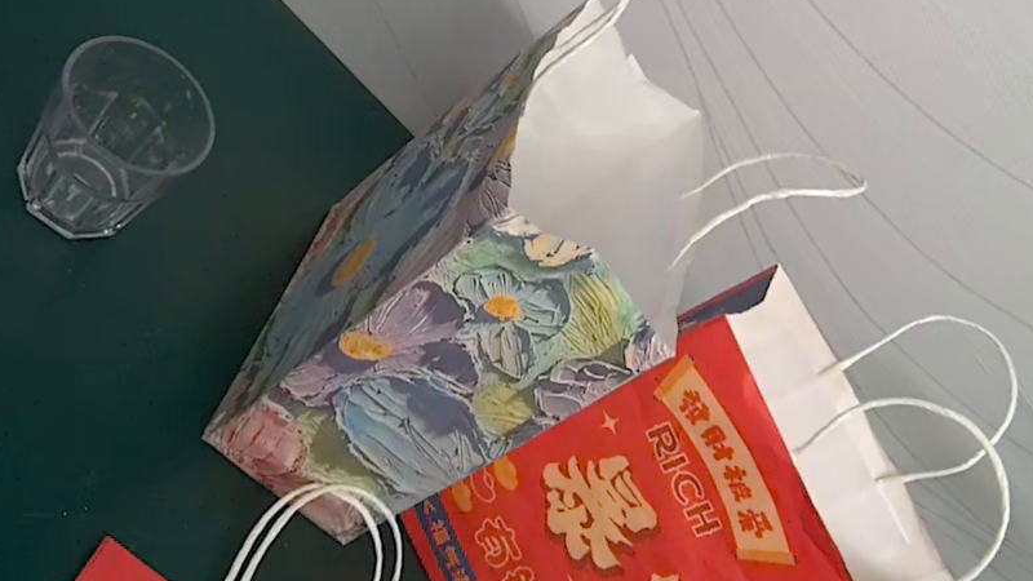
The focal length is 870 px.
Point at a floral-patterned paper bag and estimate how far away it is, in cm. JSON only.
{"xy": [482, 291], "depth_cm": 38.6}
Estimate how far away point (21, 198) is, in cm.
49.2
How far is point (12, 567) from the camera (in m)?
0.405
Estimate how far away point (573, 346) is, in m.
0.392
